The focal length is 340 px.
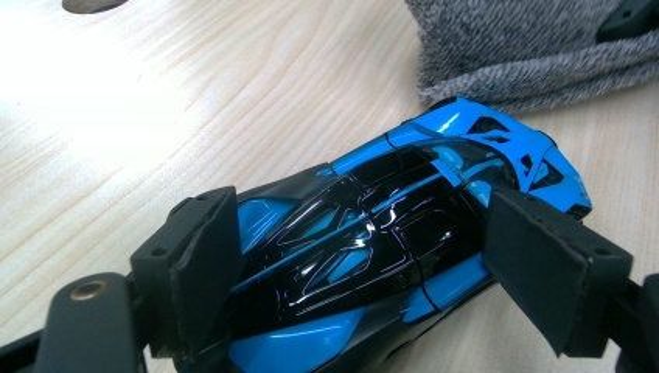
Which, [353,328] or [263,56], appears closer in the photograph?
[353,328]

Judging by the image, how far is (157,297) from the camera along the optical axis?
0.204 ft

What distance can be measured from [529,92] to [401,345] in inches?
5.03

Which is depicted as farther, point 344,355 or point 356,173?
point 356,173

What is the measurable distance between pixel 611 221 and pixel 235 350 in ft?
0.478

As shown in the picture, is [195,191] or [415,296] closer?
[415,296]

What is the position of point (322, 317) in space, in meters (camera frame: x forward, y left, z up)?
(0.088, 0.002, -0.034)

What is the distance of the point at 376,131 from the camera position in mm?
162

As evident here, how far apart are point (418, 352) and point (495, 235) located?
49 mm

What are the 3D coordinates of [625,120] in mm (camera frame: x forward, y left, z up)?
(163, -144, 32)

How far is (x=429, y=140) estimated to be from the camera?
0.125 meters

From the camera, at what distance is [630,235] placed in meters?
0.128

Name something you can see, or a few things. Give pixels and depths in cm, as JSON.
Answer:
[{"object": "car", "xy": [373, 249], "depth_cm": 9.2}]

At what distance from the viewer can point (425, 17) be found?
0.472 ft

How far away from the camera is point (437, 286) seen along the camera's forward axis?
0.094 meters

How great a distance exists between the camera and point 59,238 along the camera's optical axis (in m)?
0.132

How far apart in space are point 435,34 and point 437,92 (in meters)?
0.025

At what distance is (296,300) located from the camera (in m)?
0.089
